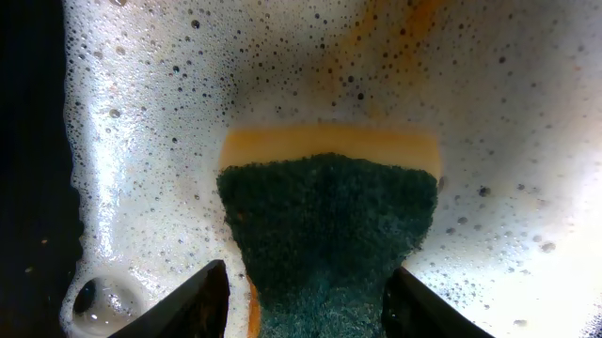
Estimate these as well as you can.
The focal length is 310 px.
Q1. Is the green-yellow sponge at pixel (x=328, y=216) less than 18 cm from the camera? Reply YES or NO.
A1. YES.

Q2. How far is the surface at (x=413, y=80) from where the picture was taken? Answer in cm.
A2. 8.1 cm.

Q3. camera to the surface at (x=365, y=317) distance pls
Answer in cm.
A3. 8.9 cm.

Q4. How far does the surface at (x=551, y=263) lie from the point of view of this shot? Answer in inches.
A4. 3.8 in.

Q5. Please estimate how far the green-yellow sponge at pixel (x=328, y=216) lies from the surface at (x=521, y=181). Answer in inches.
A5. 2.3 in.

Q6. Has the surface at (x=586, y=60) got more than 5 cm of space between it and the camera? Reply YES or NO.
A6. YES.

